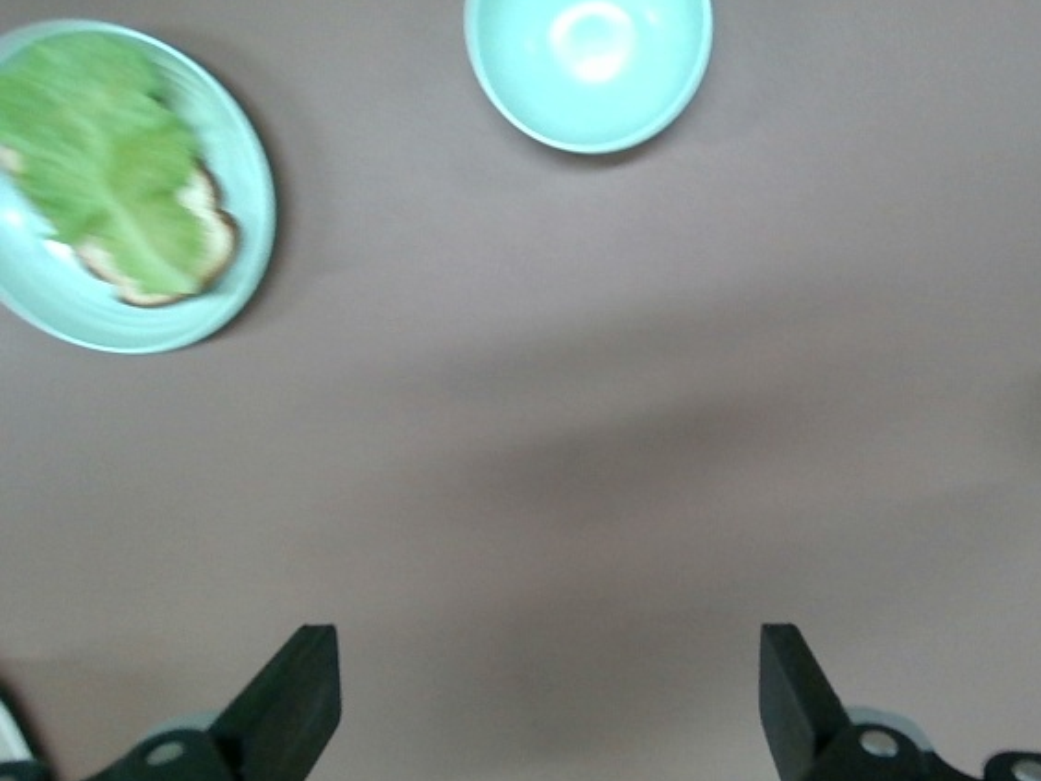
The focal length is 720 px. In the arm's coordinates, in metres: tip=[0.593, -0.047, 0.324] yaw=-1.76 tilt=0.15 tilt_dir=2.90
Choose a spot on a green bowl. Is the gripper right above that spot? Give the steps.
Green bowl: at (587, 15)
Spot straight below the gripper: (584, 344)
Gap right in the picture ≈ 0.007 m
Gap up in the picture ≈ 0.205 m
Picture right, in the arm's axes = (cos(yaw), sin(yaw)) = (cos(-1.76), sin(-1.76)) = (-0.188, -0.982)
Picture up, in the arm's axes = (-sin(yaw), cos(yaw)) = (0.982, -0.188)
Move = gap right × picture right + gap up × picture up = 0.007 × (-0.188, -0.982) + 0.205 × (0.982, -0.188) = (0.200, -0.045) m
Target = tip + move = (0.593, -0.047) + (0.200, -0.045) = (0.793, -0.092) m
Distance to move = √(0.200² + (-0.045)²) = 0.205 m
Lined up (within 0.02 m)? 0.205 ≥ 0.02, so no
